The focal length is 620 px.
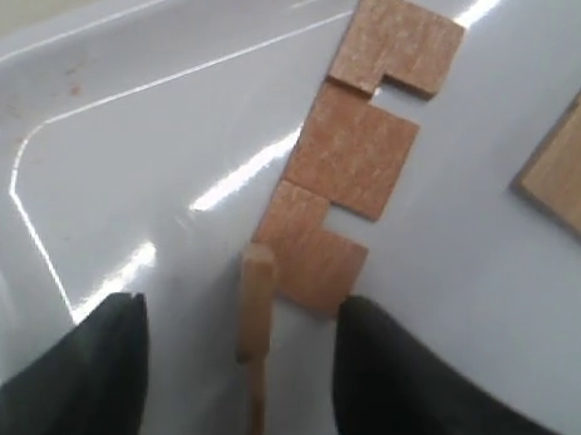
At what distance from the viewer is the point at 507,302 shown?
14.8cm

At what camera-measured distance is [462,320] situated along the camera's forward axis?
14.7 cm

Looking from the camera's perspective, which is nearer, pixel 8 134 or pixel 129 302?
pixel 129 302

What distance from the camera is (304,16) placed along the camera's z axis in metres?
0.147

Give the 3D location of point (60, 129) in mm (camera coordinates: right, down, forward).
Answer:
(-54, -21, 141)

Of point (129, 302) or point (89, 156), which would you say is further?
point (89, 156)

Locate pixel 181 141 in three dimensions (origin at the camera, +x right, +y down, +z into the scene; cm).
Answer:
(-2.6, -1.8, 14.3)

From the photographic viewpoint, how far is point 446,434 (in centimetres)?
7.2

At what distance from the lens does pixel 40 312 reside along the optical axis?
13.9 centimetres

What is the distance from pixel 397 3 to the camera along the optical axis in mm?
145

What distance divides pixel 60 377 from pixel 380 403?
0.045 m

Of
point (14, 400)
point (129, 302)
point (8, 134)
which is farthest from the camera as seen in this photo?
point (8, 134)

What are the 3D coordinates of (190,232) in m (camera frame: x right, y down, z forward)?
(-0.023, 0.004, 0.143)

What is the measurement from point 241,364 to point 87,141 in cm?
6.3

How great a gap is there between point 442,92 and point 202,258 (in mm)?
69

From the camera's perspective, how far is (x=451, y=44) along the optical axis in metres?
0.146

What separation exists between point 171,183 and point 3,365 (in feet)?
0.183

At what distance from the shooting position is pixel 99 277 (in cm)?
14.1

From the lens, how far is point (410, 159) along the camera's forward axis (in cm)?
14.8

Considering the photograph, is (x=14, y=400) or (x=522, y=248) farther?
(x=522, y=248)

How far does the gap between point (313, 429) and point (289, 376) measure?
0.013 meters

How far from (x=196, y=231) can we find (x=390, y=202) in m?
0.046

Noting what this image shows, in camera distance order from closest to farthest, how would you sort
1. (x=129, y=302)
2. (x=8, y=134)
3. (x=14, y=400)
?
(x=14, y=400)
(x=129, y=302)
(x=8, y=134)
